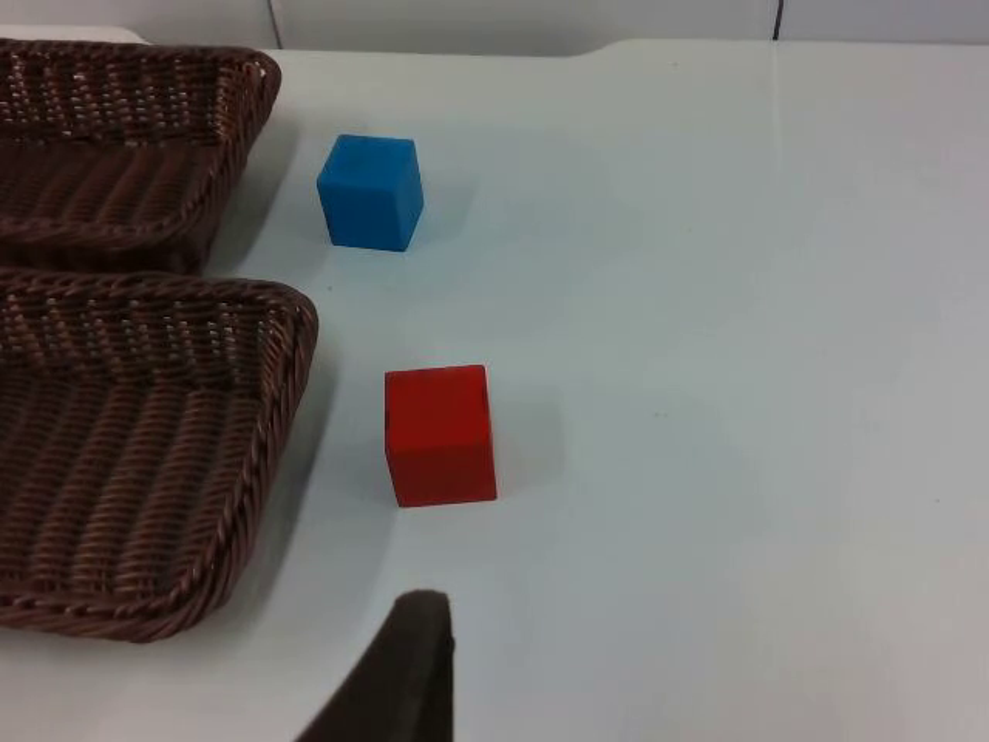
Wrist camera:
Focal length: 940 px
Query: So how long's the red cube at x=439, y=433 (centimeters)? Format: JSON
Result: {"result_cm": 6.8}
Query: the red cube at x=439, y=433, width
I need it in centimeters. Format: JSON
Result: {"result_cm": 4.8}
Query: Seen from the camera, which is farther off, the blue cube at x=368, y=189 or the red cube at x=439, y=433? Format: JSON
Result: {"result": "blue cube"}
Query: The blue cube at x=368, y=189 and the red cube at x=439, y=433: distance (centimeters)? Format: JSON
Result: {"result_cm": 19.2}
